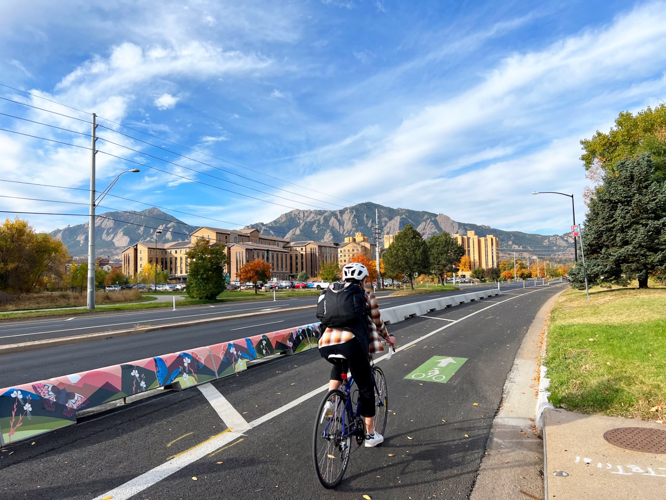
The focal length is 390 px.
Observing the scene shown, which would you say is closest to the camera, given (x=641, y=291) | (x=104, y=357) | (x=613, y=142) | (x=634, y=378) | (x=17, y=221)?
(x=634, y=378)

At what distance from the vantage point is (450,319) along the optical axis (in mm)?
17750

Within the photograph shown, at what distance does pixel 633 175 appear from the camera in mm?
23734

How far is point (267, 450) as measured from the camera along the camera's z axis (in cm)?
424

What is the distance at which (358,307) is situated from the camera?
365 centimetres

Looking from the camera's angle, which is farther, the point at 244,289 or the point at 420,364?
the point at 244,289

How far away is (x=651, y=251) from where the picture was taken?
2286cm

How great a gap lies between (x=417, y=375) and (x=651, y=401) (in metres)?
3.54

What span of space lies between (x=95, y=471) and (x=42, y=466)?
61cm

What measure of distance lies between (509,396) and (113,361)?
8485mm

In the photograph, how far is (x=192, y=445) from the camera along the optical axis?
14.4ft

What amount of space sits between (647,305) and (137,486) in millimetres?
17357

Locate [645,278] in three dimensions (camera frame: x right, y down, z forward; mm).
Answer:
(18370, 1652, 23047)

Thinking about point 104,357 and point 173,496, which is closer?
point 173,496

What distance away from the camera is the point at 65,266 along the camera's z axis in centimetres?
7444

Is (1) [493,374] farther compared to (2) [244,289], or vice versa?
(2) [244,289]

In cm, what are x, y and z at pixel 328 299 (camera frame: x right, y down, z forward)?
(-4, 47, 371)

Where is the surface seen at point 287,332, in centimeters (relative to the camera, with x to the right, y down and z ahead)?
(-114, 206, 976)

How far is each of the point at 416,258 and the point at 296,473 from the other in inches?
1908

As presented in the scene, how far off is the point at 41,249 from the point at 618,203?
50.6m

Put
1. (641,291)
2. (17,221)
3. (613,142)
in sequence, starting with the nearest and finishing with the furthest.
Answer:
(641,291)
(613,142)
(17,221)

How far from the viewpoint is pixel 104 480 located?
365 centimetres

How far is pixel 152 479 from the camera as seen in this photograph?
3.65 metres
